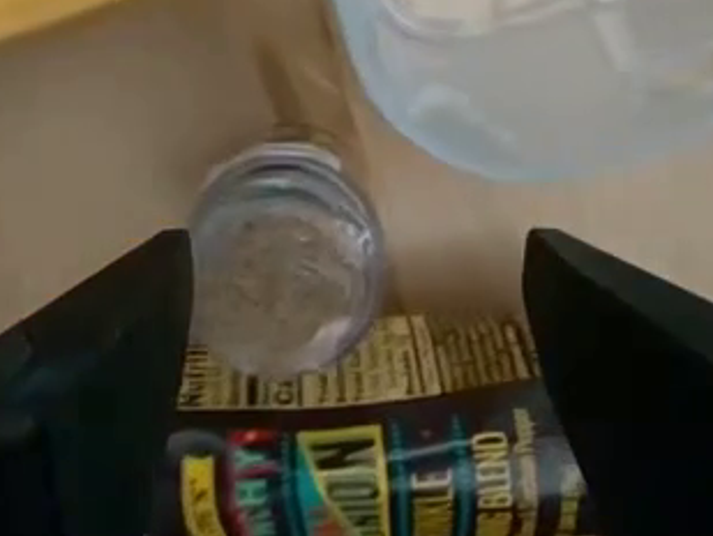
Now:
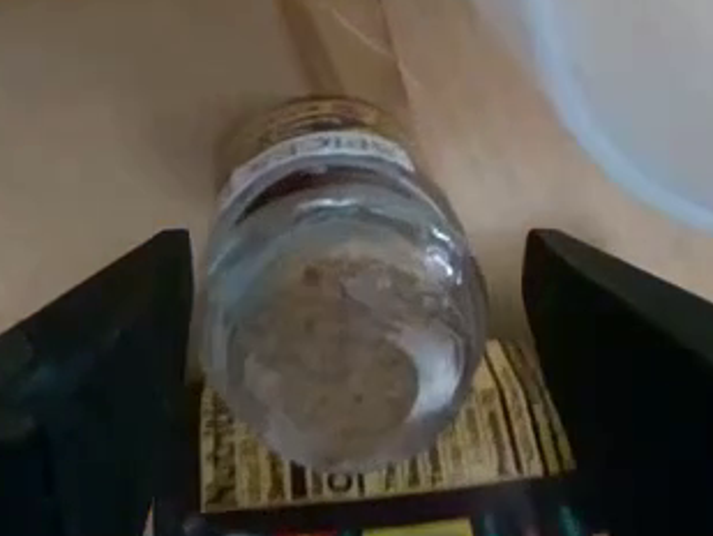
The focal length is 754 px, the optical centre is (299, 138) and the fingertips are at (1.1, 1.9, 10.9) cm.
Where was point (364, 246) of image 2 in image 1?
[288, 209]
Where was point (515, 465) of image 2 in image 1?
[420, 387]
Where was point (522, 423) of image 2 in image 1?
[428, 359]
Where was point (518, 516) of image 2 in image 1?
[418, 421]
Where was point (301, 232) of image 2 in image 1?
[243, 199]
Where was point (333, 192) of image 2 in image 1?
[272, 175]
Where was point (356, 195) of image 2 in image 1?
[288, 177]
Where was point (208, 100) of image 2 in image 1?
[201, 127]
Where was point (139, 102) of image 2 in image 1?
[147, 129]
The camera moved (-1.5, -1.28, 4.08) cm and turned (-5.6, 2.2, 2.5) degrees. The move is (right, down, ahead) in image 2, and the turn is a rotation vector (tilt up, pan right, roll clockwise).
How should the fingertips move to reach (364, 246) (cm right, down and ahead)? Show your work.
Match in image 1: (288, 209)
Lens distortion: small
With the camera's turn undone = (288, 209) rotated by (5.6, -2.2, -2.5) degrees = (261, 136)
Parallax in y = 136 − 246 = -110 px
Pixels from centre = 136 − 138 = -2 px
Depth = (focal length × move down − pixels from centre × move ahead) ÷ parallax = (754 × (-1.28) − (-2) × 4.08) ÷ (-110) = (-965.12 − (-8.16)) ÷ (-110) = -956.96 ÷ (-110) = 8.7 cm
Right of the camera = (x − centre x) × depth ÷ focal length = (364 − 299) × 8.7 ÷ 754 = 0.8 cm
Down from the camera = (y − centre y) × depth ÷ focal length = (246 − 138) × 8.7 ÷ 754 = 1.2 cm
From the fingertips = (right, down, depth) − fingertips = (0.8, 1.2, 8.7) − (1.1, 1.9, 10.9) = (-0.3, -0.7, -2.2) cm
Between the fingers? maybe
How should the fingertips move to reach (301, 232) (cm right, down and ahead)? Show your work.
Match in image 1: (243, 199)
Lens distortion: small
With the camera's turn undone = (243, 199) rotated by (5.6, -2.2, -2.5) degrees = (215, 128)
Parallax in y = 128 − 232 = -104 px
Pixels from centre = 128 − 138 = -10 px
Depth = (focal length × move down − pixels from centre × move ahead) ÷ parallax = (754 × (-1.28) − (-10) × 4.08) ÷ (-104) = (-965.12 − (-40.8)) ÷ (-104) = -924.32 ÷ (-104) = 8.9 cm
Right of the camera = (x − centre x) × depth ÷ focal length = (301 − 299) × 8.9 ÷ 754 = 0.0 cm
Down from the camera = (y − centre y) × depth ÷ focal length = (232 − 138) × 8.9 ÷ 754 = 1.1 cm
From the fingertips = (right, down, depth) − fingertips = (0.0, 1.1, 8.9) − (1.1, 1.9, 10.9) = (-1.1, -0.8, -2.0) cm
Between the fingers? maybe
